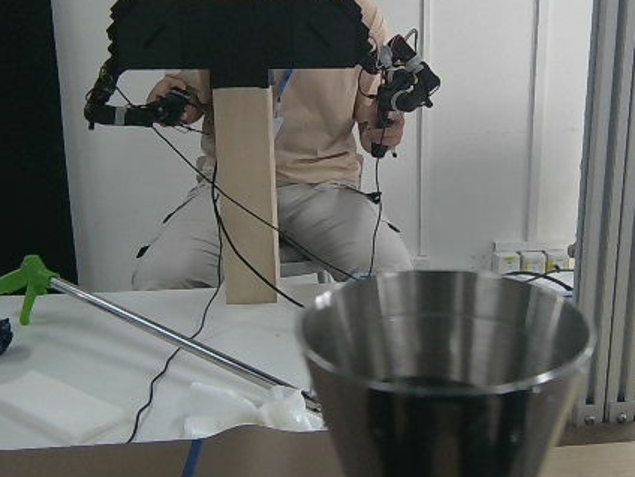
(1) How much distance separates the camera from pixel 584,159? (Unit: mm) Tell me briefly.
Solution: That's 616 mm.
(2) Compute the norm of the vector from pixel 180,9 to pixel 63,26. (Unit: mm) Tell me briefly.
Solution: Close to 1425 mm.
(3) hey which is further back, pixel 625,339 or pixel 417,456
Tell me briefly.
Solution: My answer is pixel 625,339.
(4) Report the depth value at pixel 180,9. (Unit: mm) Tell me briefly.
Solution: The camera is 1162 mm from pixel 180,9.
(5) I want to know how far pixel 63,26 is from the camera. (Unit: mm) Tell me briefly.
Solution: 2398 mm.
